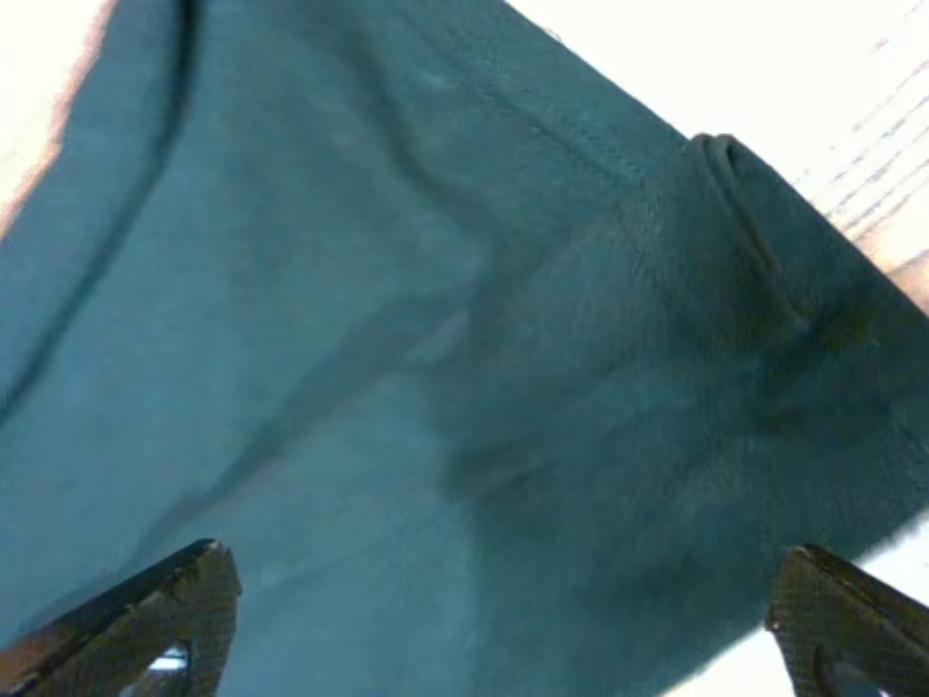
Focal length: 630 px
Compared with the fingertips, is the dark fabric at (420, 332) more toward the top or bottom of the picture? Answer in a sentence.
The dark fabric at (420, 332) is nearer the top of the picture than the fingertips.

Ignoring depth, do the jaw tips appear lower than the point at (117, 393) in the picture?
Yes.

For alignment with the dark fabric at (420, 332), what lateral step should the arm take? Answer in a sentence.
Centering the tool tip on the dark fabric at (420, 332) calls for a sideways translation of 2.4 cm left.

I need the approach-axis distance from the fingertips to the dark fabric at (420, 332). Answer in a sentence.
The approach-axis offset between the TCP and the dark fabric at (420, 332) is 9.5 cm.

